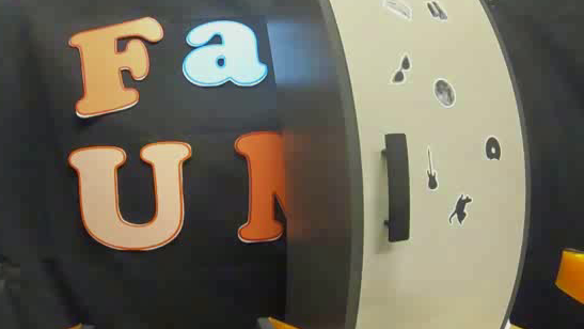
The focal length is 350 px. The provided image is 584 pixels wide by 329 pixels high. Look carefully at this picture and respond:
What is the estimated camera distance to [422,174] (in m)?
0.45

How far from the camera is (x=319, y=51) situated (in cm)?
48.7

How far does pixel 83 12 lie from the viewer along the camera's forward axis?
0.81 metres

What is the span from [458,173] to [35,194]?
0.97 meters

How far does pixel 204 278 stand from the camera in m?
0.82

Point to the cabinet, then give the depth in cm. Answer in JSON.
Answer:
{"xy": [409, 158], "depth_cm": 44.4}

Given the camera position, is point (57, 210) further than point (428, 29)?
Yes

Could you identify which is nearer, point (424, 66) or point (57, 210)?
point (424, 66)

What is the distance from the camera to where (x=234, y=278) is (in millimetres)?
840

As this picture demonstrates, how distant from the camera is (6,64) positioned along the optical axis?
2.302ft

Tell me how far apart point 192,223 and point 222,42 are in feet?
1.93

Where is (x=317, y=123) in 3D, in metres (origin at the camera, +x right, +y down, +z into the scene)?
(0.043, -0.073, 0.541)

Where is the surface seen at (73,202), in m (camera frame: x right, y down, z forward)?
(-0.578, 0.118, 0.770)

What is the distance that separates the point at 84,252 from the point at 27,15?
871 millimetres

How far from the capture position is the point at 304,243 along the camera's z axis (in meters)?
0.63

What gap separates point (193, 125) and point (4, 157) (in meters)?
0.54

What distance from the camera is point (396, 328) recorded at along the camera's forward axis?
440mm

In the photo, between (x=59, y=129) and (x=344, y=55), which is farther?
(x=59, y=129)
